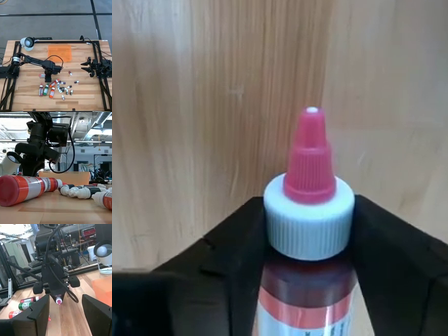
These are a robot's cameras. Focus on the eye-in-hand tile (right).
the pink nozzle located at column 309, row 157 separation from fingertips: 2.9 cm.
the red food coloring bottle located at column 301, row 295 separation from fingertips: 2.7 cm.
